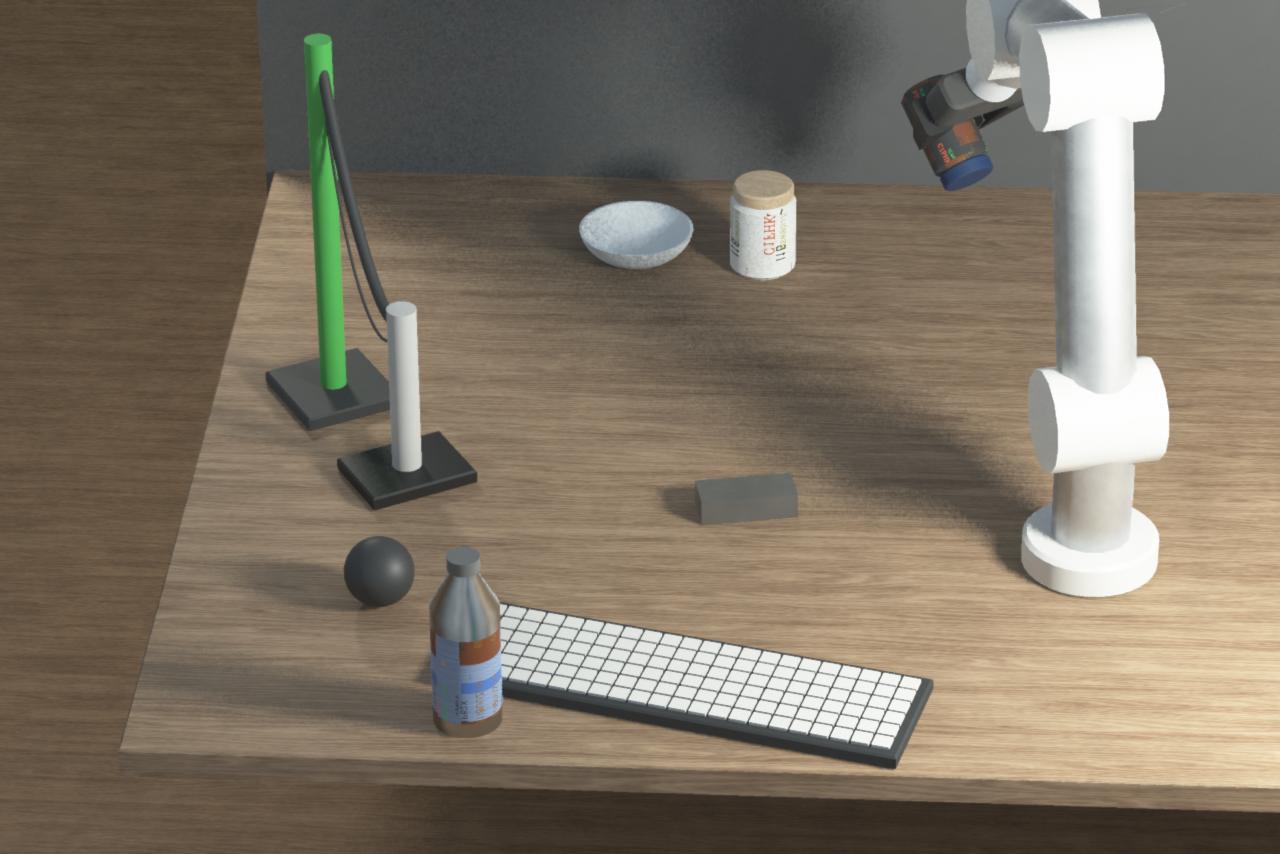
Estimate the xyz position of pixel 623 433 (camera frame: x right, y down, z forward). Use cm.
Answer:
(-1.6, 0.6, 446.5)

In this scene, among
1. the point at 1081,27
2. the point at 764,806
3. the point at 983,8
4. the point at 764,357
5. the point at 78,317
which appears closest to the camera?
the point at 1081,27

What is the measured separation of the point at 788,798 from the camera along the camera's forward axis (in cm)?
512.0

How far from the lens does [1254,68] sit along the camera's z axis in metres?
4.808

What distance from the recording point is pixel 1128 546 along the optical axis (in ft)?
13.850

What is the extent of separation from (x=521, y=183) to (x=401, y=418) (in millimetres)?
631

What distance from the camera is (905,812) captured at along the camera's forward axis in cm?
509.6

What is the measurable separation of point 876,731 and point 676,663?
206 millimetres

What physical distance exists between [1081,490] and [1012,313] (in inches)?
20.42

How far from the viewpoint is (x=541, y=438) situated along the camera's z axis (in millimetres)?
4458

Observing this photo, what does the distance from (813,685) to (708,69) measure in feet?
3.303

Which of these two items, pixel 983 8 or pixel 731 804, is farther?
pixel 731 804

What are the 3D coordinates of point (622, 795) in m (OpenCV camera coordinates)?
(-0.020, 0.422, 5.126)

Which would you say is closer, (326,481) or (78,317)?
(326,481)

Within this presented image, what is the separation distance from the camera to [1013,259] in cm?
476.3

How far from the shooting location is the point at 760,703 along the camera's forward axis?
13.241ft

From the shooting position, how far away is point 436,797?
16.810 feet
